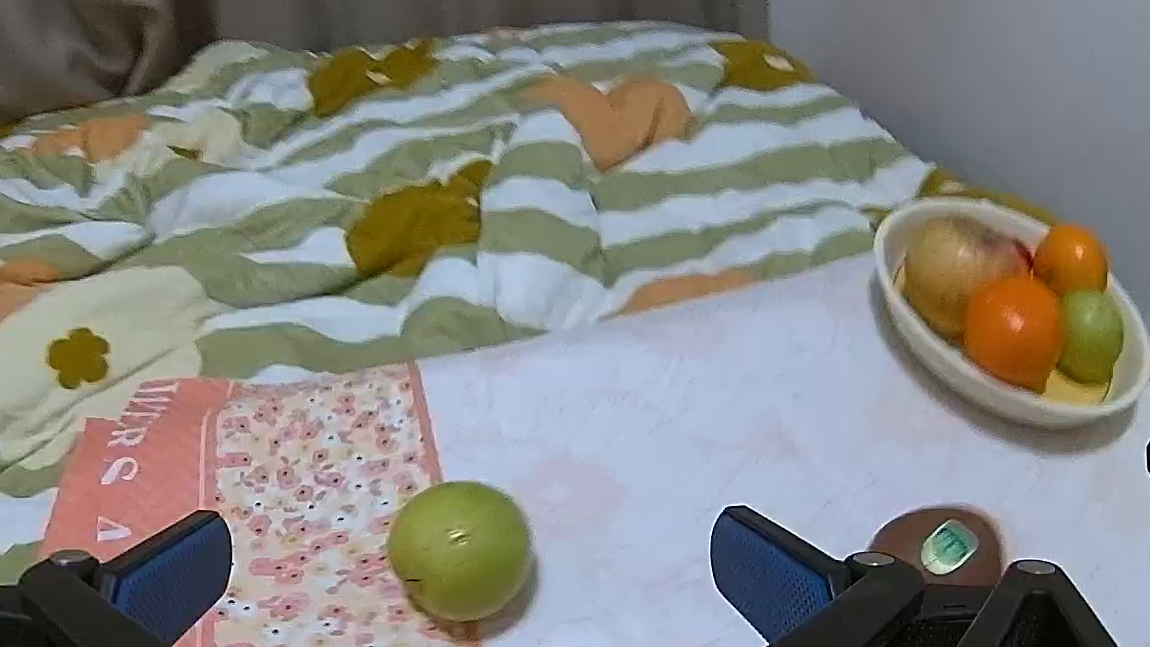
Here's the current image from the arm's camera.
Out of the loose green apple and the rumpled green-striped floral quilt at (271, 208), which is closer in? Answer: the loose green apple
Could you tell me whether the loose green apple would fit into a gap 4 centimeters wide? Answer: nope
